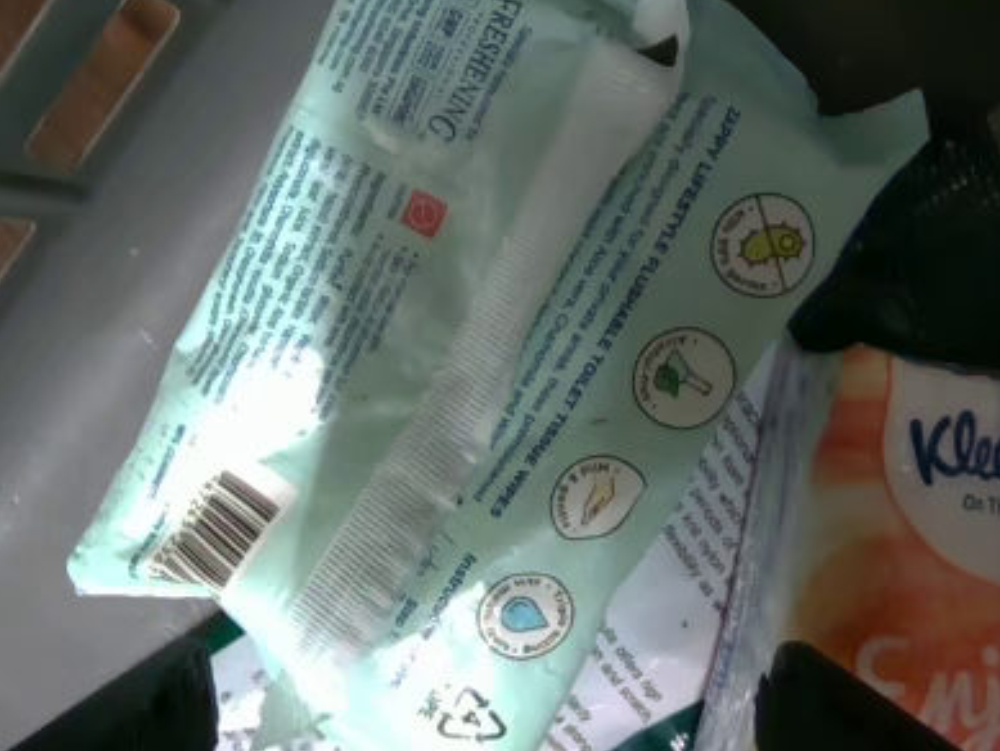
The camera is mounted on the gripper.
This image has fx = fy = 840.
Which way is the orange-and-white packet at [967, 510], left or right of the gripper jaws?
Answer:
Right.
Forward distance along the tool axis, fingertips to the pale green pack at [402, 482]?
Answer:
Approximately 1.0 inches.
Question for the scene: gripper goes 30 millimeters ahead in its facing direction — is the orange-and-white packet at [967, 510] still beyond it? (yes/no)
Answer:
No.
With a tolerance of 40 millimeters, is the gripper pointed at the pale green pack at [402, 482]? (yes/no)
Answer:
Yes.
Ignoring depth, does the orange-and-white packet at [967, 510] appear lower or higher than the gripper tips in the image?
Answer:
Higher.
